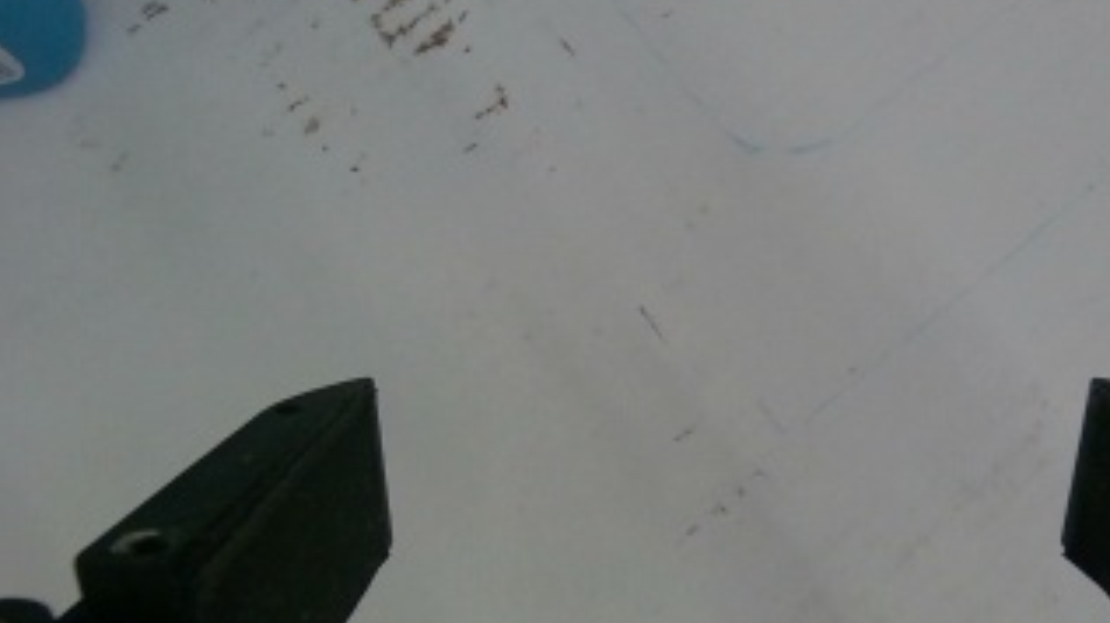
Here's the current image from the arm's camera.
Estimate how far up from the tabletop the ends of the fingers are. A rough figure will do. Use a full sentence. To bring its tips level with the tabletop, the hand must descend 6 in.
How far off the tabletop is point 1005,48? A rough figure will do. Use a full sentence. Relative to the tabletop, the height of point 1005,48 is 0 in.
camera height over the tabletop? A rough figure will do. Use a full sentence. The lens's height over the tabletop is 10 in.
